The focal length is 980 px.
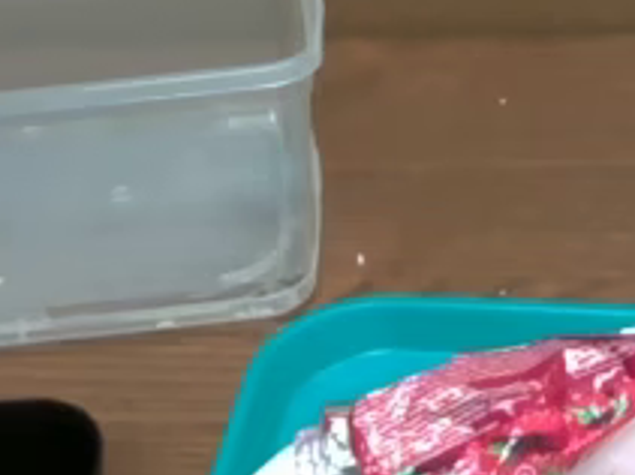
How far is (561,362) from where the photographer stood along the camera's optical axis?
0.27 metres

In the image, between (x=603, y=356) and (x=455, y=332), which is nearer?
(x=603, y=356)

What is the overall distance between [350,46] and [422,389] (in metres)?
0.37

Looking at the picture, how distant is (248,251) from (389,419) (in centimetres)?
13.3

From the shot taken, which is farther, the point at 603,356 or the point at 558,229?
the point at 558,229

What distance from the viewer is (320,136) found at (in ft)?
1.66

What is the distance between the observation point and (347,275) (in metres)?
0.41

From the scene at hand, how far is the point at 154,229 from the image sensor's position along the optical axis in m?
0.37

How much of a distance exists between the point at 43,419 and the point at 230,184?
10.8cm

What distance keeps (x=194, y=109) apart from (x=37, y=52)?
189 mm

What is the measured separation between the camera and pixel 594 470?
0.28 m

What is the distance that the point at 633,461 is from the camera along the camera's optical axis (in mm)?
283

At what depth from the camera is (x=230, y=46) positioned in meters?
0.49

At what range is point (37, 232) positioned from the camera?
36.5 cm

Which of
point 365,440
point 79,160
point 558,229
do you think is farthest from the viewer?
point 558,229

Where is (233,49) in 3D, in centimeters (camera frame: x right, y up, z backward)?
(-4.2, 9.5, -49.0)

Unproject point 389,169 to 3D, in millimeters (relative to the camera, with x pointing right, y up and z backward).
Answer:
(35, 33, -471)

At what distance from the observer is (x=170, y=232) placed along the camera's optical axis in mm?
370

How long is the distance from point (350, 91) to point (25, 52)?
174mm

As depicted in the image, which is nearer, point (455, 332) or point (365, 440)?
point (365, 440)

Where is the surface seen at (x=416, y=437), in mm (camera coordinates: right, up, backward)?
(26, -52, -258)

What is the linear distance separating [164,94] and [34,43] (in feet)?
0.62

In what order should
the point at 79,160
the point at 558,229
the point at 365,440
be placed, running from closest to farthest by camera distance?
1. the point at 365,440
2. the point at 79,160
3. the point at 558,229
